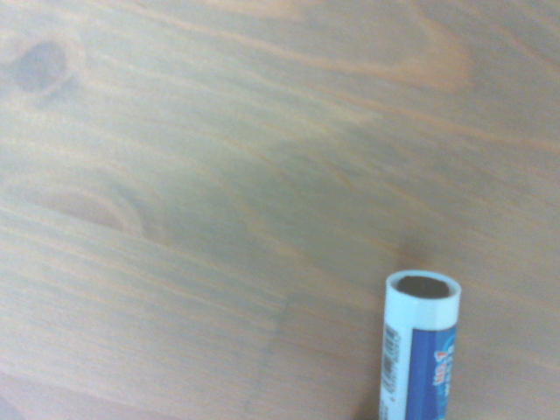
Length of the straight line joining the blue label seen at (421,349) and the surface at (12,115) in mm? Answer in JSON. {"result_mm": 99}
How far is the surface at (74,320) located from the surface at (23,286) in mm? Answer in JSON. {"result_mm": 14}
What distance separates the blue label seen at (421,349) from the camera in mm? Answer in JSON. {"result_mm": 111}
please estimate depth for the surface at (23,286)
Report lengths in mm. Answer in JSON. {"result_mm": 126}
What's the depth to the surface at (237,134) in mm? Answer in JSON. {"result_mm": 119}
distance from camera to the surface at (51,150) in mm? Answer in JSON. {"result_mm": 117}
